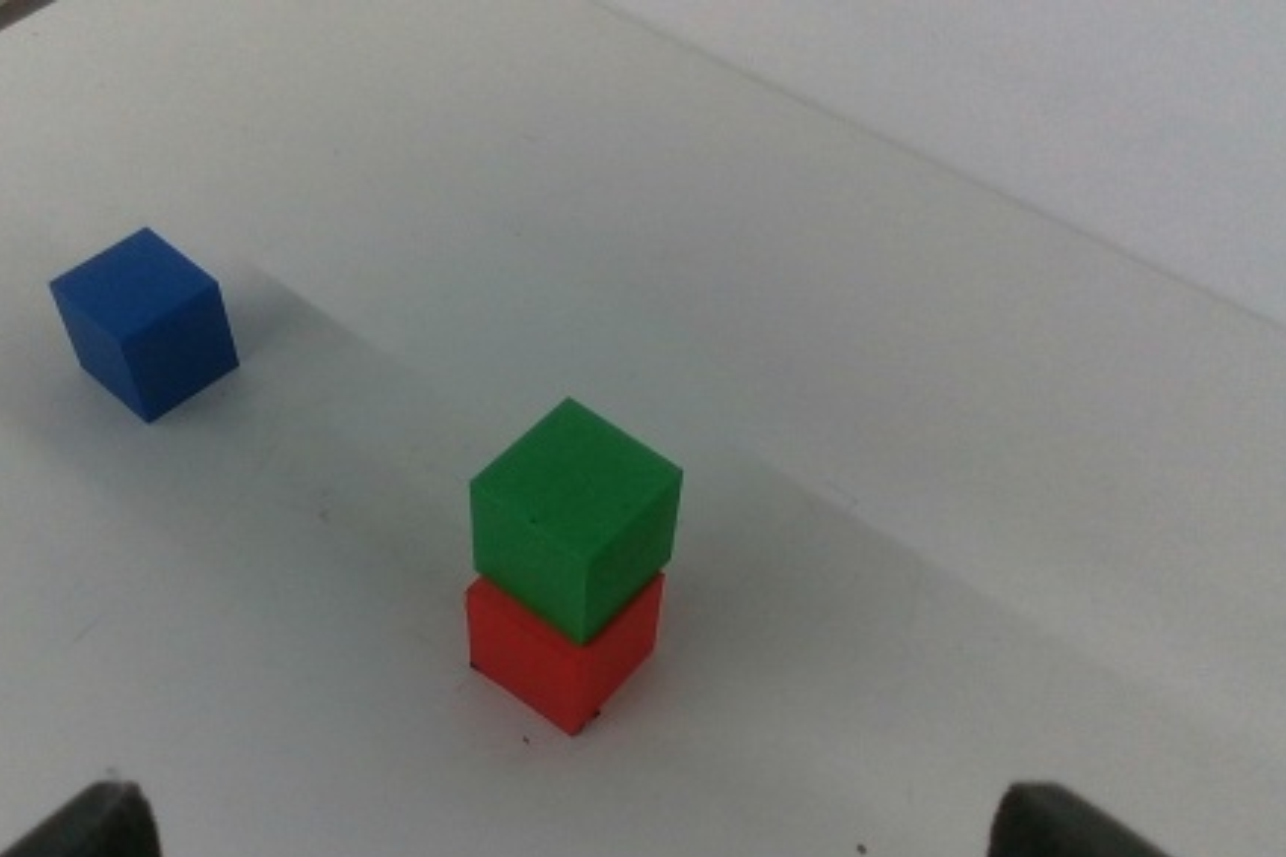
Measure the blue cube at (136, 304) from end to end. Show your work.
Actual span ≈ 6.9 cm
Opposite edges: (103, 252), (194, 394)
Span in the image = √((194 − 103)² + (394 − 252)²) = 169 px
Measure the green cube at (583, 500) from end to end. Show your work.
Actual span ≈ 6.6 cm
Opposite edges: (512, 596), (631, 438)
Span in the image = √((631 − 512)² + (596 − 438)²) = 198 px
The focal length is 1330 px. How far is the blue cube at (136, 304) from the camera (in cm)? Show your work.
Depth = focal length × actual span ÷ span in the image = 1330 × 6.9 ÷ 169 = 54.3 cm
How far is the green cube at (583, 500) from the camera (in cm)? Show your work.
Depth = focal length × actual span ÷ span in the image = 1330 × 6.6 ÷ 198 = 44.3 cm
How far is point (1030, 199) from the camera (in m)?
0.643
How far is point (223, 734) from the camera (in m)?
0.480
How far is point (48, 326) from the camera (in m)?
0.607
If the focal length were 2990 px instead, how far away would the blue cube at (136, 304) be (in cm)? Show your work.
Depth = focal length × actual span ÷ span in the image = 2990 × 6.9 ÷ 169 = 122.1 cm
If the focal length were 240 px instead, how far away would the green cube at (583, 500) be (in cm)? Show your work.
Depth = focal length × actual span ÷ span in the image = 240 × 6.6 ÷ 198 = 8.0 cm
